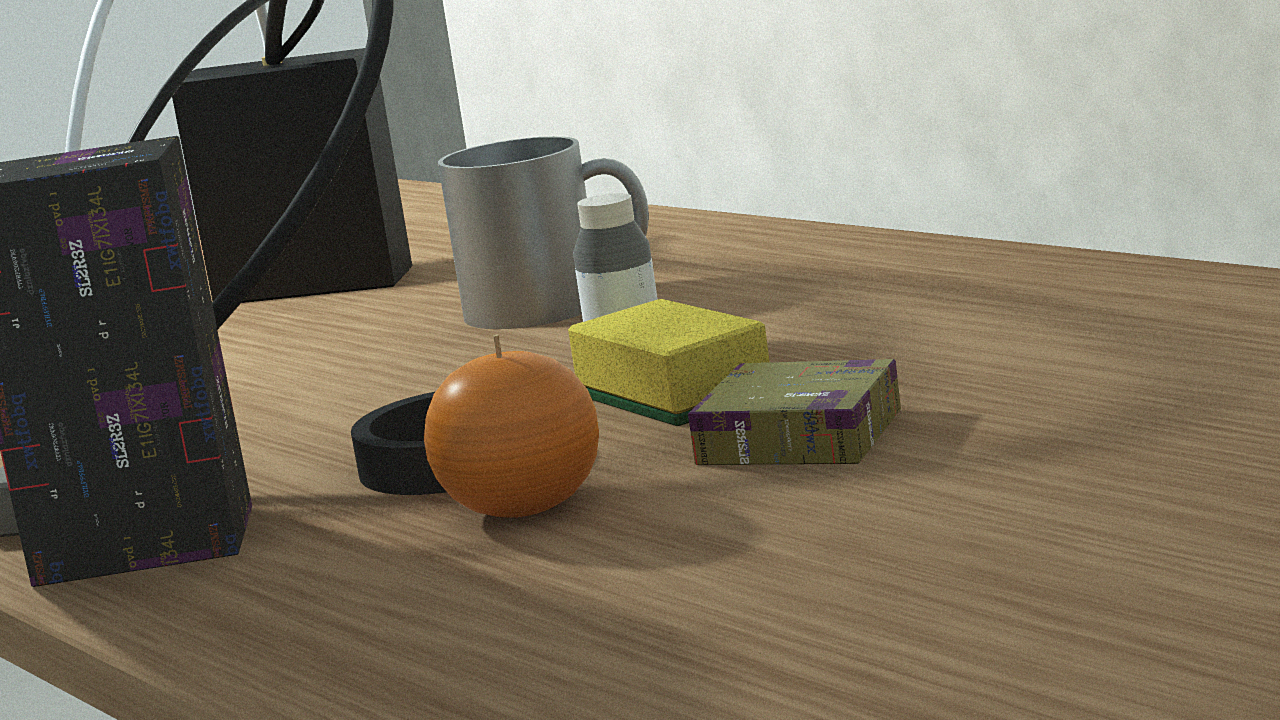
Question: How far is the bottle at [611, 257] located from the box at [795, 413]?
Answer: Roughly 22.8 centimetres.

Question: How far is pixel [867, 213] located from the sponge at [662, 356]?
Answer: Roughly 54.9 centimetres.

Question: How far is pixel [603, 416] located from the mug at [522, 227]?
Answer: Roughly 21.9 centimetres.

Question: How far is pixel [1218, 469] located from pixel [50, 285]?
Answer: Roughly 50.8 centimetres.

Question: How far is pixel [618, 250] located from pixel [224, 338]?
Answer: Roughly 33.1 centimetres.

